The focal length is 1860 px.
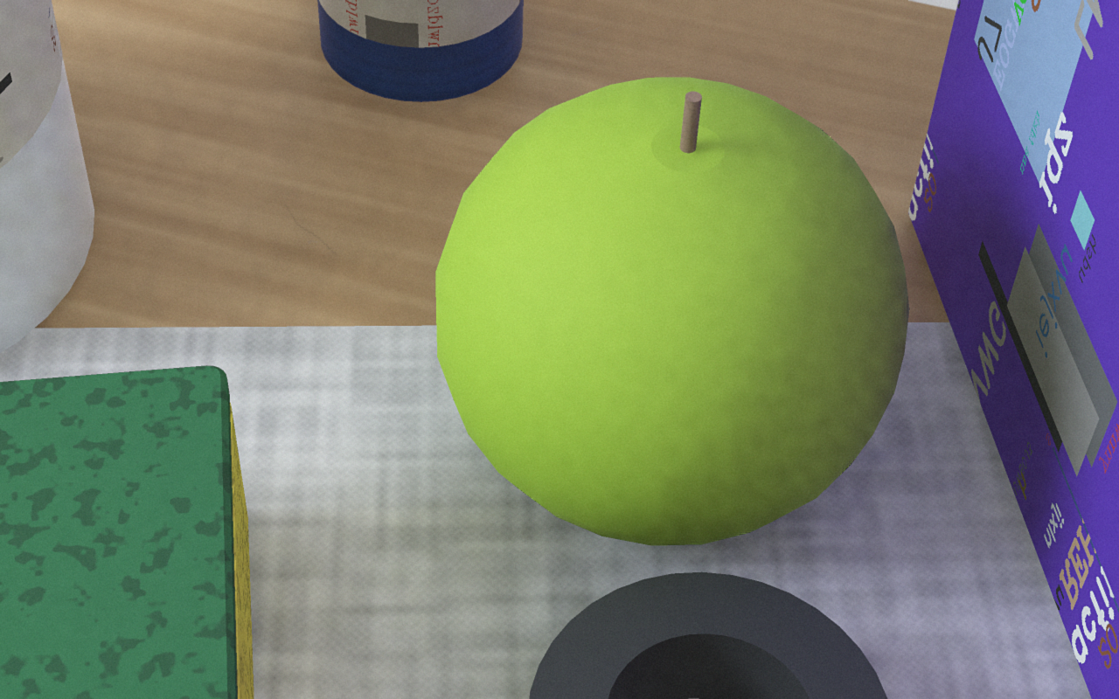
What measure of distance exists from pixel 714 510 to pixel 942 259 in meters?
0.10

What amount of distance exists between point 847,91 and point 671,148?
0.14 metres

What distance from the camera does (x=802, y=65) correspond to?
0.42 m

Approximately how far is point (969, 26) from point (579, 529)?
0.12 metres

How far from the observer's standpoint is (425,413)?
1.128 ft

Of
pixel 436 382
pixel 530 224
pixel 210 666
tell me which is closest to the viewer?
pixel 210 666

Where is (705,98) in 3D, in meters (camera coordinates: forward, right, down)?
(0.297, 0.023, -0.040)

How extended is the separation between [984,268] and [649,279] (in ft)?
0.30

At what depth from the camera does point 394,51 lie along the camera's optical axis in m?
0.39

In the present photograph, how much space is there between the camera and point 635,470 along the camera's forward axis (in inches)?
11.16

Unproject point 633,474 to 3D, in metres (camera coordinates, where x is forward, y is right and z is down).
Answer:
(0.284, 0.011, 0.019)

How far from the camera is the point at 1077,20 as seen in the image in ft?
0.95

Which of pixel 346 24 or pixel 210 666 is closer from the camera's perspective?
pixel 210 666

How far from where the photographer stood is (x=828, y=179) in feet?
0.95

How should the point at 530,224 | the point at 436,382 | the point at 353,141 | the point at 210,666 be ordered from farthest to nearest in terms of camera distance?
the point at 353,141
the point at 436,382
the point at 530,224
the point at 210,666

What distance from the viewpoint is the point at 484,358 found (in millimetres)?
289

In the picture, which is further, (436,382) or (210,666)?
(436,382)

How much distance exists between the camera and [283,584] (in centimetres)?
31.7

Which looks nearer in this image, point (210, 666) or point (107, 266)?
point (210, 666)

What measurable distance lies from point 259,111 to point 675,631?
16.7cm

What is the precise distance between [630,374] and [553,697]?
5.1cm

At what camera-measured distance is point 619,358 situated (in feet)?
0.91

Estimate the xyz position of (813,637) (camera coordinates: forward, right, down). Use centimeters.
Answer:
(29.1, 4.0, 4.5)
